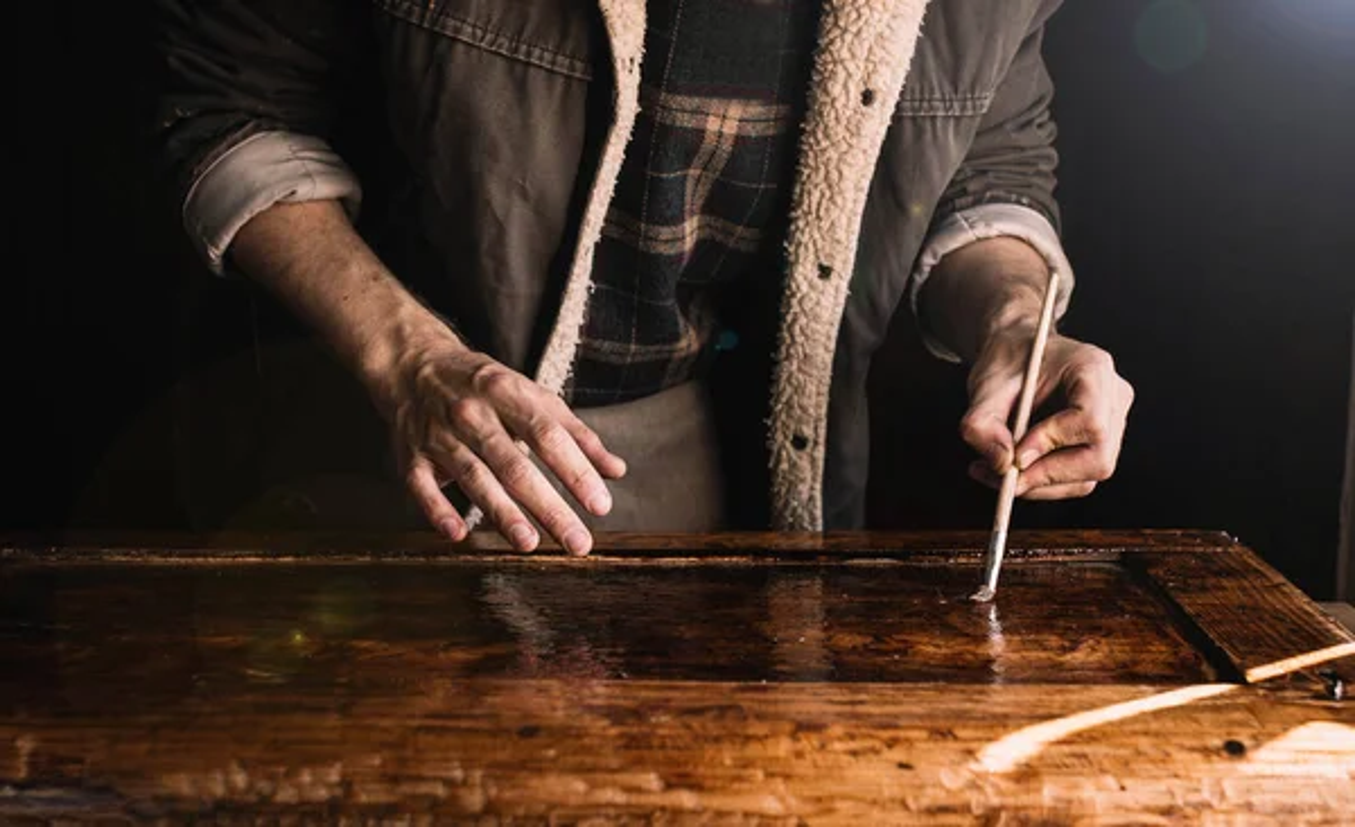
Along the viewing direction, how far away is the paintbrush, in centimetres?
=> Roughly 124cm.
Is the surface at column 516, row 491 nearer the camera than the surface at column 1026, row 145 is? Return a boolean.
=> True
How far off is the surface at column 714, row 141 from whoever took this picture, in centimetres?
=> Roughly 139cm.
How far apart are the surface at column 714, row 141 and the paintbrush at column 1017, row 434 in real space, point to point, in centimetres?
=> Roughly 29cm.
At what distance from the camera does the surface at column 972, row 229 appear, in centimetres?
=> Roughly 148cm.
